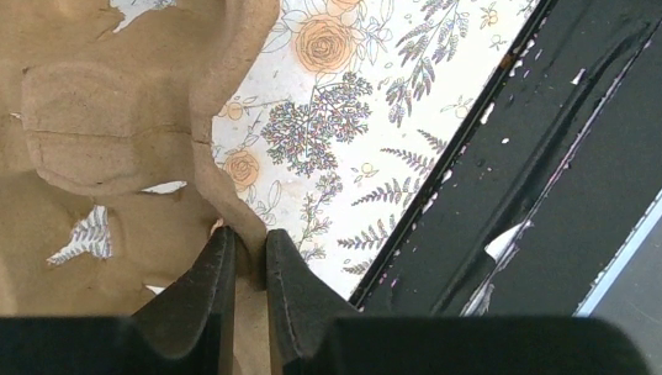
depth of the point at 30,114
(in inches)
4.9 inches.
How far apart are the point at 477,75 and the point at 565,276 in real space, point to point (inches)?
5.8 inches.
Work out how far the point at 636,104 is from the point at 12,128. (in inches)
14.2 inches.
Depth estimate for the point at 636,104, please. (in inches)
14.2 inches.
